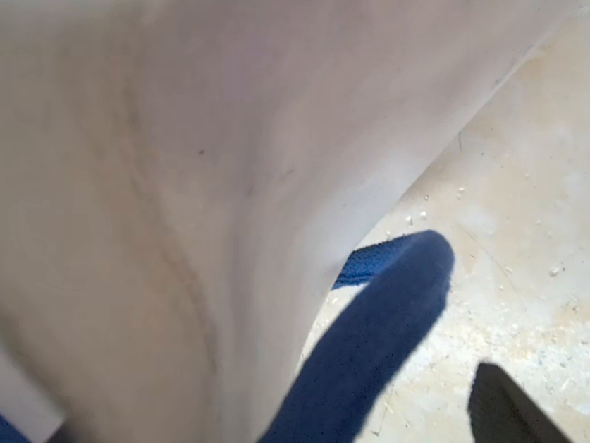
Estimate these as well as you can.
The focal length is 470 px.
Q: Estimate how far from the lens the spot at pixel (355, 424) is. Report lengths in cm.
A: Roughly 9.4 centimeters.
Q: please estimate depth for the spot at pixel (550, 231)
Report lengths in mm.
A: 222 millimeters or so.
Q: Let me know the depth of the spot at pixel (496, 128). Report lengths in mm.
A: 221 millimeters.
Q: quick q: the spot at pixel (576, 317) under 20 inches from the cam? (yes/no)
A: yes
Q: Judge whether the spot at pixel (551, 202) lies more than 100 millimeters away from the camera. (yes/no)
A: yes
